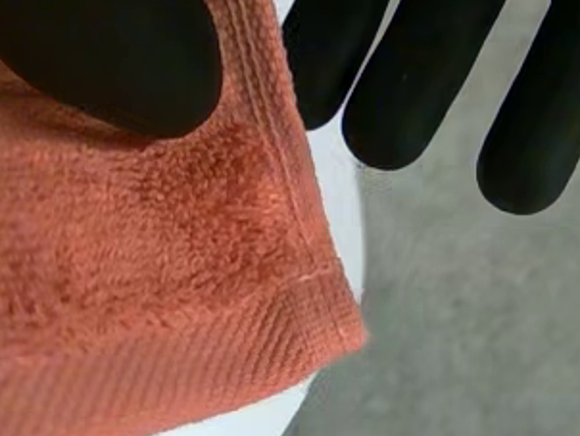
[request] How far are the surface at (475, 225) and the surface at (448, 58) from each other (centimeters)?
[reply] 44.3 cm.
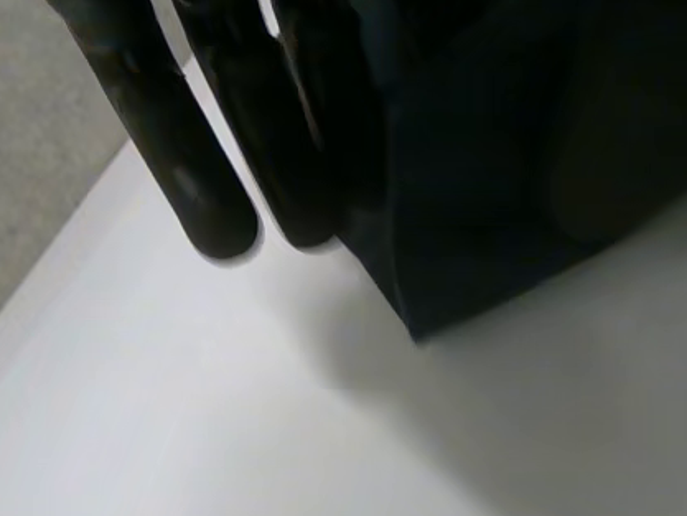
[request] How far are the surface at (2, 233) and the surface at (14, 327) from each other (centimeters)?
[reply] 10.2 cm.
